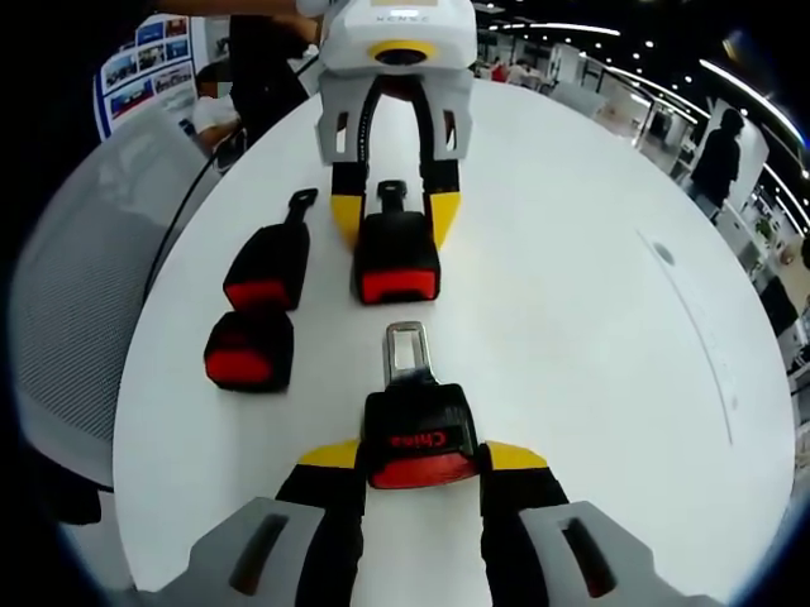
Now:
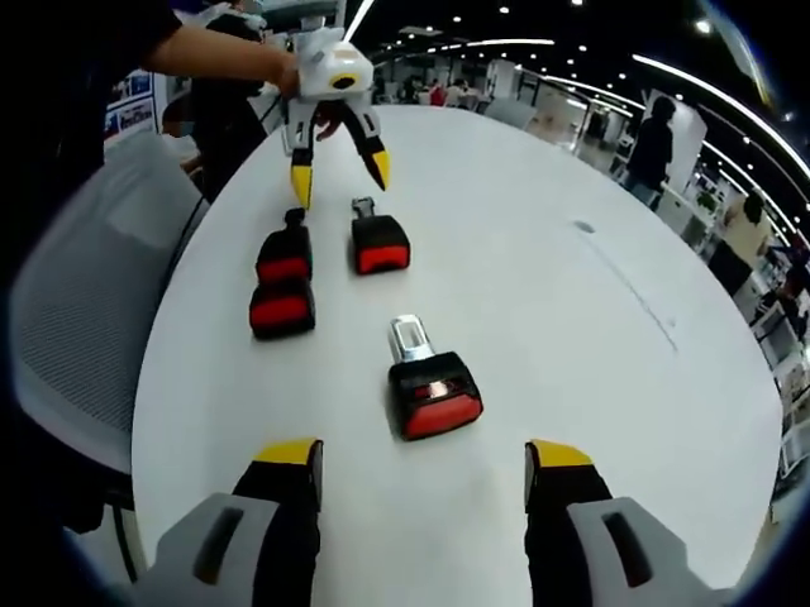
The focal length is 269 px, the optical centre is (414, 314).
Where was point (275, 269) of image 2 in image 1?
[248, 294]
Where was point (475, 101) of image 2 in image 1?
[538, 83]
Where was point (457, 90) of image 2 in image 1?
[520, 69]
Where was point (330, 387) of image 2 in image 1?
hidden
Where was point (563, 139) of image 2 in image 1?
[625, 134]
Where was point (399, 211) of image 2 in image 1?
hidden
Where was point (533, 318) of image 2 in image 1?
[595, 401]
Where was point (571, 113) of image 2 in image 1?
[634, 108]
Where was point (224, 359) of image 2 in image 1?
[190, 400]
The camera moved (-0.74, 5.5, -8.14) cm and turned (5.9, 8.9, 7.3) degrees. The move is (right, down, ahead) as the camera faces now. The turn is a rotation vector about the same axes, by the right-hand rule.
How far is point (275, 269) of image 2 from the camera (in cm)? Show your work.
Same point in image 1: (248, 294)
Lens distortion: too large to triangulate
Depth ≈ 21.1 cm
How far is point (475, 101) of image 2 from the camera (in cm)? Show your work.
Same point in image 1: (538, 83)
Lens distortion: too large to triangulate
Depth ≈ 340.7 cm
